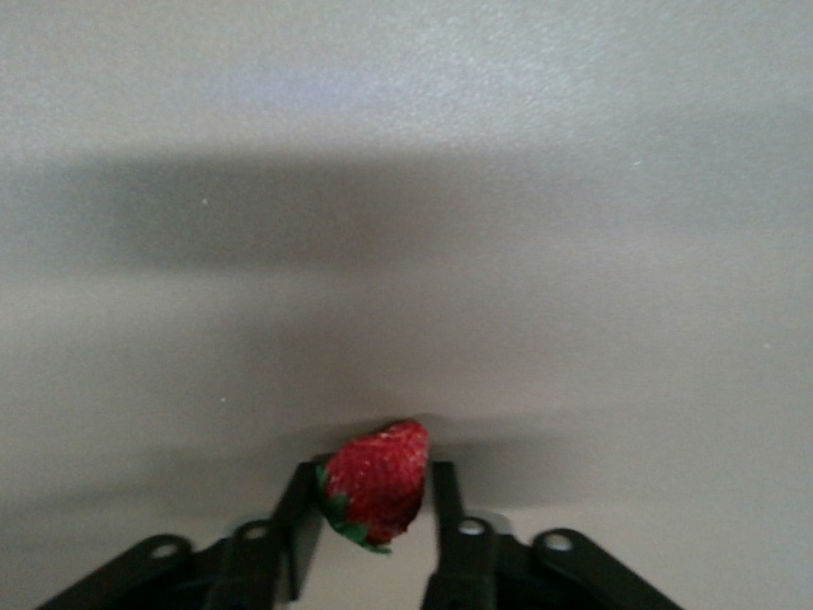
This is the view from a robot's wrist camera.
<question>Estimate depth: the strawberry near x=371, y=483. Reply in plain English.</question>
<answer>Depth: 5.2 inches.</answer>
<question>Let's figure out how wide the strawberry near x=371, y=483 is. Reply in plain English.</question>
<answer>Around 1.2 inches across.</answer>
